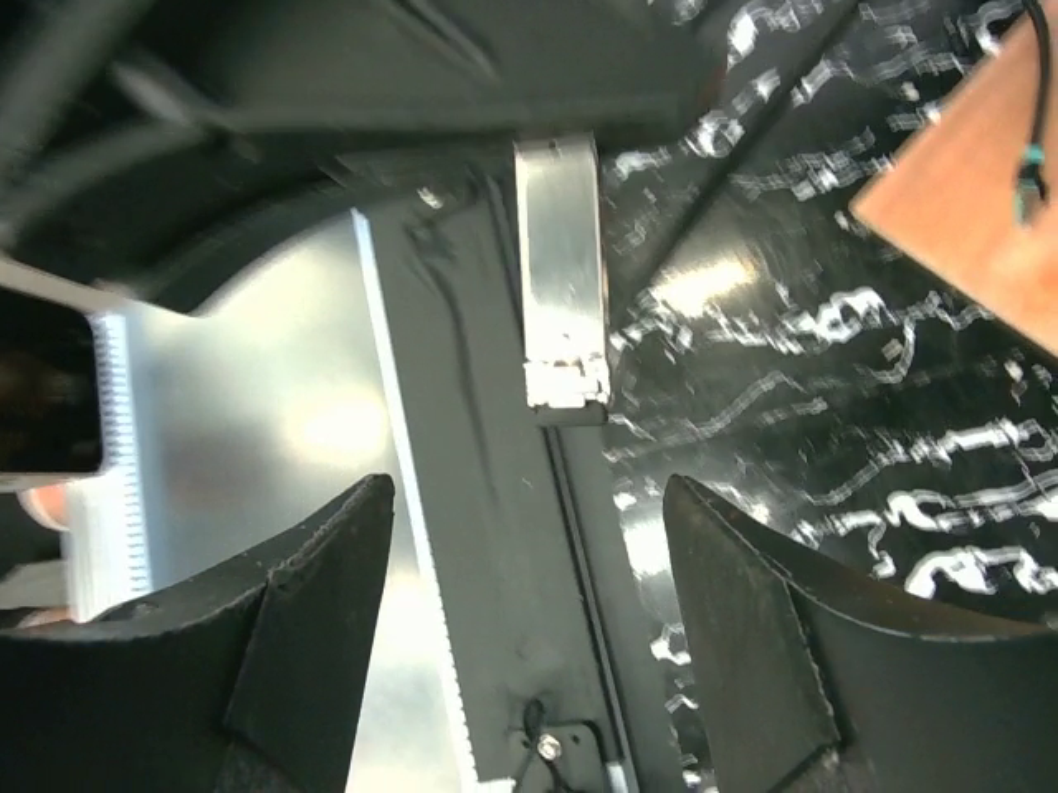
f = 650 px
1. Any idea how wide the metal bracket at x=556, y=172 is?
1.4 centimetres
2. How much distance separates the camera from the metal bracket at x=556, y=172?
11.0 centimetres
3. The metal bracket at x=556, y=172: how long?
4.6 centimetres
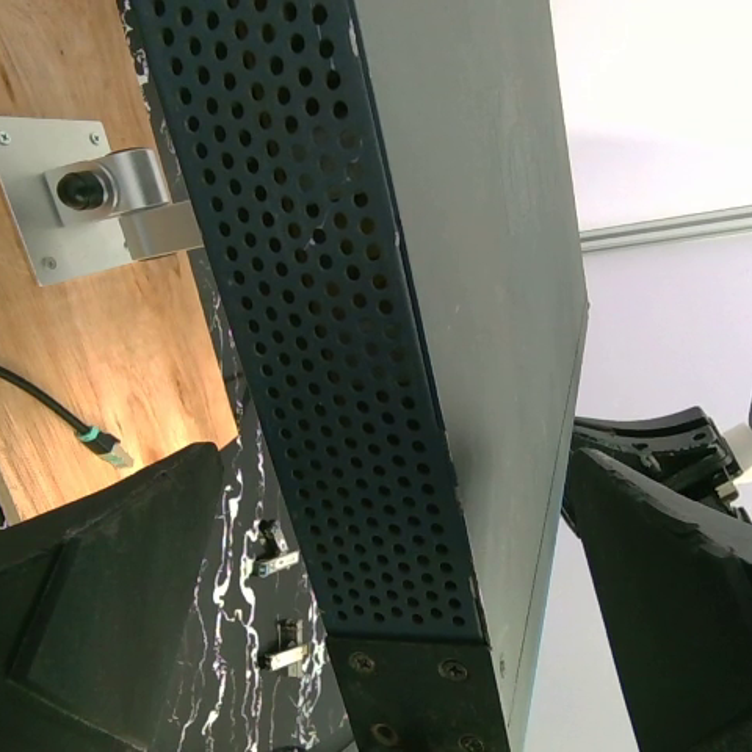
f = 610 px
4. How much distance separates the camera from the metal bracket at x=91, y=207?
37.5 centimetres
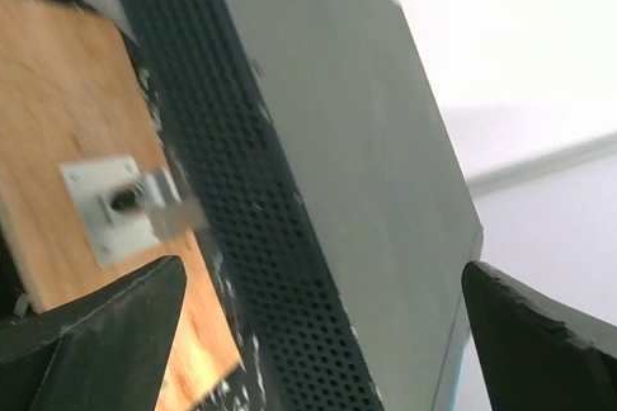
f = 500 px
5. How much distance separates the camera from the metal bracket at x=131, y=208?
46.6 centimetres
